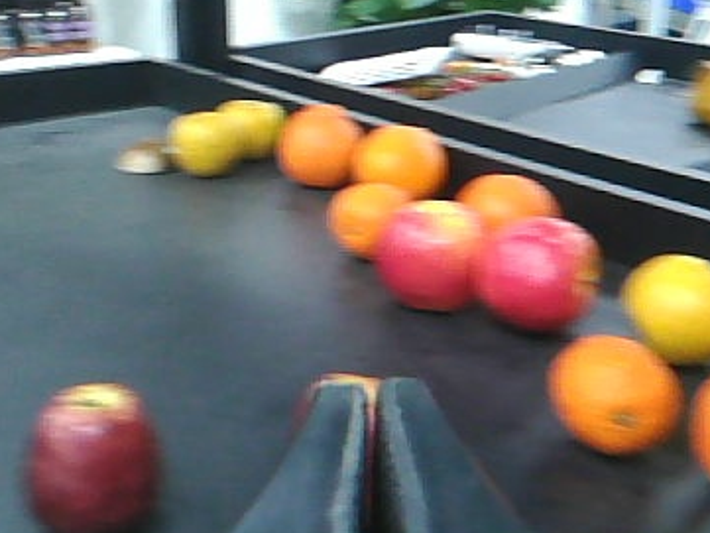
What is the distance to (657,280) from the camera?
2.396 feet

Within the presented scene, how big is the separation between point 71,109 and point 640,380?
1.021 metres

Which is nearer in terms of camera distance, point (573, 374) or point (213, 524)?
point (213, 524)

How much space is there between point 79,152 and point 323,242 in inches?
16.63

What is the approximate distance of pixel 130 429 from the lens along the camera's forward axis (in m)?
0.524

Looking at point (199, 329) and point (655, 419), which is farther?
point (199, 329)

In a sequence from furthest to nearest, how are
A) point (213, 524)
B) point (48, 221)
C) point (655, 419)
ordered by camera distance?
point (48, 221) > point (655, 419) > point (213, 524)

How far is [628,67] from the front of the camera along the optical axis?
5.615 feet

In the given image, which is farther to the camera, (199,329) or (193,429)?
(199,329)

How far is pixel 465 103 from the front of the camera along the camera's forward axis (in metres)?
1.395

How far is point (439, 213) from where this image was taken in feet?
2.652

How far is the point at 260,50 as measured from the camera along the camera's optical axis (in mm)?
1582

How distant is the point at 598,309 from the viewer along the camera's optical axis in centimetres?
84.5

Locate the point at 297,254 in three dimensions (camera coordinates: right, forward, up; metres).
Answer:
(-0.055, 0.938, 0.011)

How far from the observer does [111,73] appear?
1.417 metres

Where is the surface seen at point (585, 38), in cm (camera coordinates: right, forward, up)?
(43.2, 180.7, 42.9)

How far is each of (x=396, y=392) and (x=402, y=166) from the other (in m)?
0.909

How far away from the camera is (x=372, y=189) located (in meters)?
0.921

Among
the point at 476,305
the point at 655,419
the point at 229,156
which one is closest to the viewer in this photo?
the point at 655,419

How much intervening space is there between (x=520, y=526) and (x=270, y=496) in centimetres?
2.2

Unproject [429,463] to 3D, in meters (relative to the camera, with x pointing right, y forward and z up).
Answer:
(0.007, 0.097, -0.019)

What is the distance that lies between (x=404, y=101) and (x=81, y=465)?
831 millimetres

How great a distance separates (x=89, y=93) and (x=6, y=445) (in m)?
0.877
